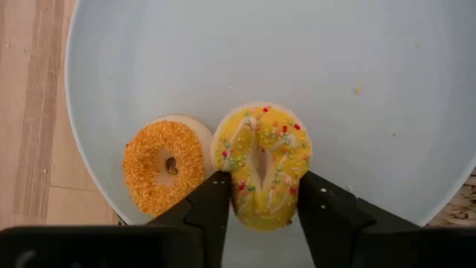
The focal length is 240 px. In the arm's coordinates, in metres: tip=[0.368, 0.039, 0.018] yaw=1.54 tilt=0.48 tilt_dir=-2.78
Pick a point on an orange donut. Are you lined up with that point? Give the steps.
Orange donut: pixel (165, 165)
Where the gripper would land: (262, 176)
Gap right in the picture ≈ -0.042 m
Gap up in the picture ≈ 0.005 m
Picture right, in the arm's axes = (cos(yaw), sin(yaw)) = (cos(1.54), sin(1.54)) = (0.031, 1.000)
Picture up, in the arm's axes = (-sin(yaw), cos(yaw)) = (-1.000, 0.031)
Move = gap right · picture right + gap up · picture up = -0.042 · (0.031, 1.000) + 0.005 · (-1.000, 0.031) = (-0.006, -0.042) m
New position = tip + move = (0.368, 0.039) + (-0.006, -0.042) = (0.362, -0.003) m
Length of the move = √((-0.006)² + (-0.042)²) = 0.042 m
Lined up (within 0.02 m)? 0.042 ≥ 0.02, so no
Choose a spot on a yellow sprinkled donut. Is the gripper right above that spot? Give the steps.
Yellow sprinkled donut: pixel (259, 161)
Where the gripper would land: (262, 176)
Gap right in the picture ≈ 0.001 m
Gap up in the picture ≈ 0.007 m
Picture right, in the arm's axes = (cos(yaw), sin(yaw)) = (cos(1.54), sin(1.54)) = (0.031, 1.000)
Picture up, in the arm's axes = (-sin(yaw), cos(yaw)) = (-1.000, 0.031)
Move = gap right · picture right + gap up · picture up = 0.001 · (0.031, 1.000) + 0.007 · (-1.000, 0.031) = (-0.007, 0.001) m
New position = tip + move = (0.368, 0.039) + (-0.007, 0.001) = (0.361, 0.040) m
Length of the move = √((-0.007)² + 0.001²) = 0.007 m
Lined up (within 0.02 m)? 0.007 < 0.02, so yes
